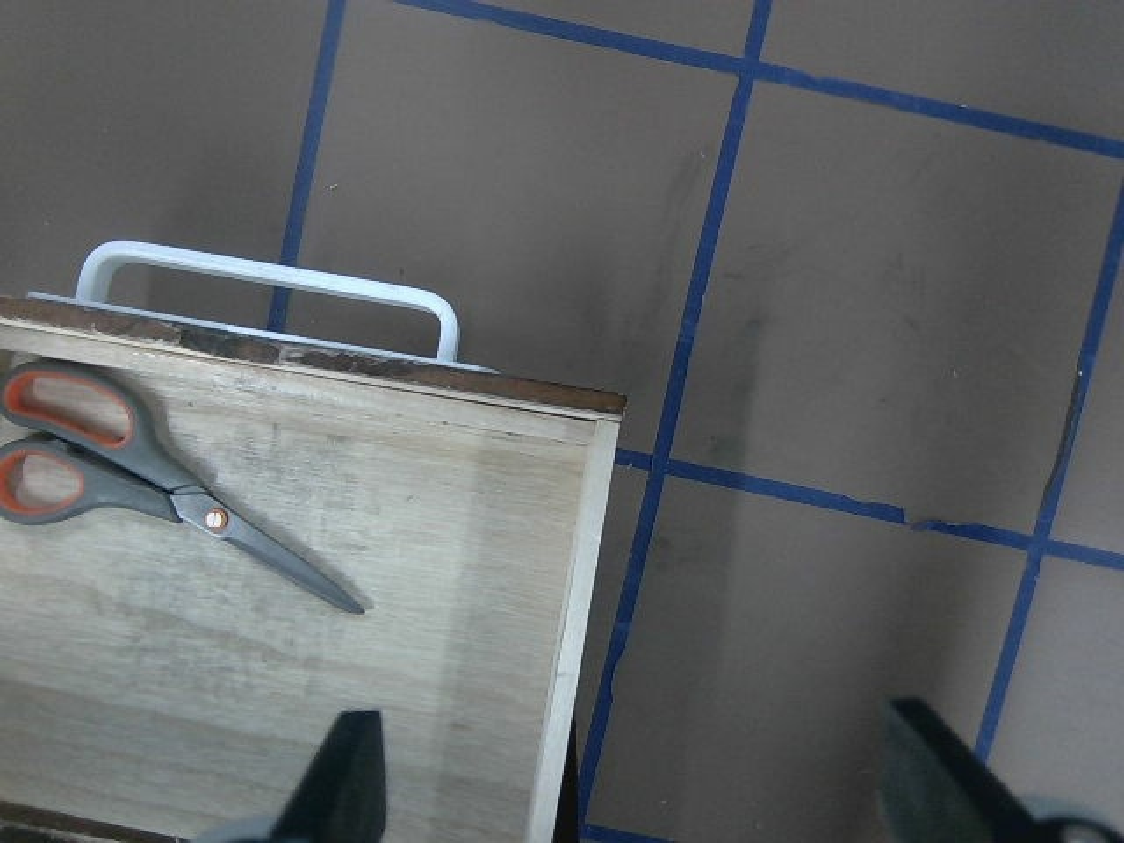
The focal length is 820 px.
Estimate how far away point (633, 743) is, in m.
0.51
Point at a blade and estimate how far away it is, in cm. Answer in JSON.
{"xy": [197, 508], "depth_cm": 37.7}
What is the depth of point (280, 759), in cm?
38.0
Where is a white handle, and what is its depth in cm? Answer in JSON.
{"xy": [111, 255], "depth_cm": 35.1}
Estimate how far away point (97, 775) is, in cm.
37.8
